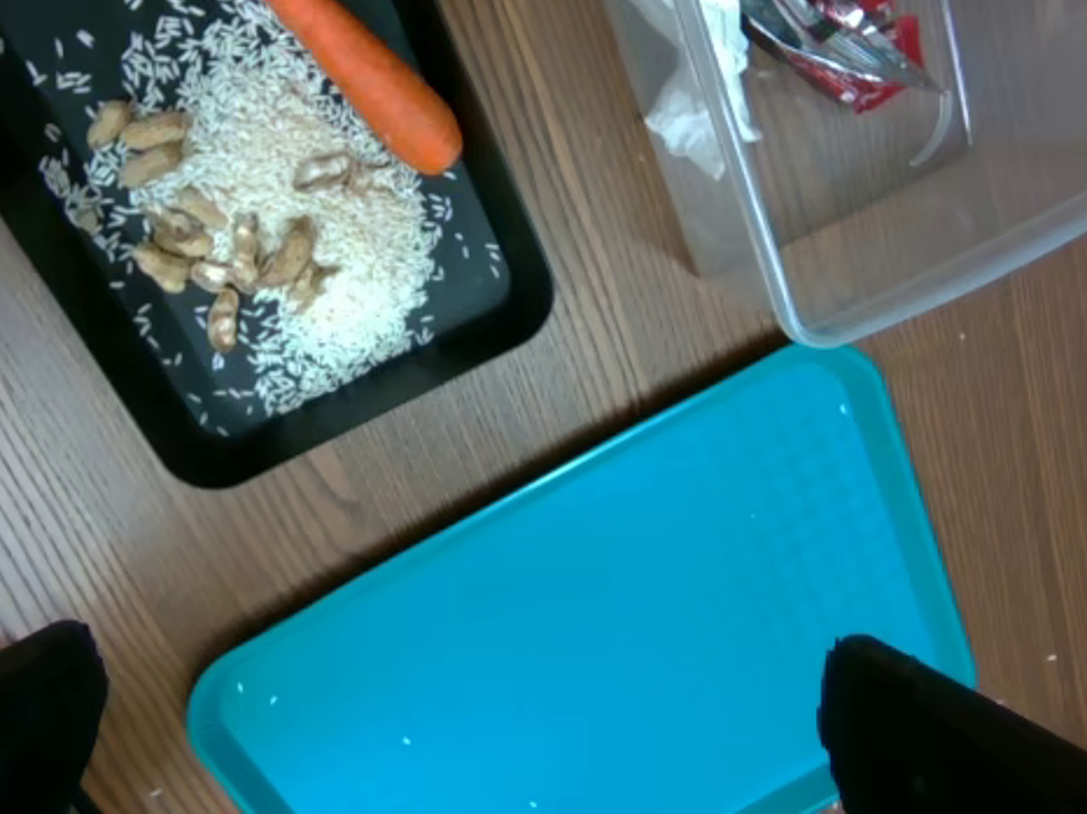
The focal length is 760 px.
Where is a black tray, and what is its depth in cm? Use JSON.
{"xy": [220, 441], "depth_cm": 35.9}
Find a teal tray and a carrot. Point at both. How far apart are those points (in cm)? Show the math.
Teal tray: at (567, 663), depth ≈ 43.1 cm
Carrot: at (411, 122), depth ≈ 31.2 cm
Gap in the image plane ≈ 27.7 cm
Depth gap = 43.1 - 31.2 = 11.9 cm
Straight-line distance = √(gap in the image plane² + depth gap²) = √(27.7² + 11.9²) = 30.1 cm
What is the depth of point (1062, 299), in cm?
42.2
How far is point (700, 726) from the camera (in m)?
0.462
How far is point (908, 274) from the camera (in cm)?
31.6
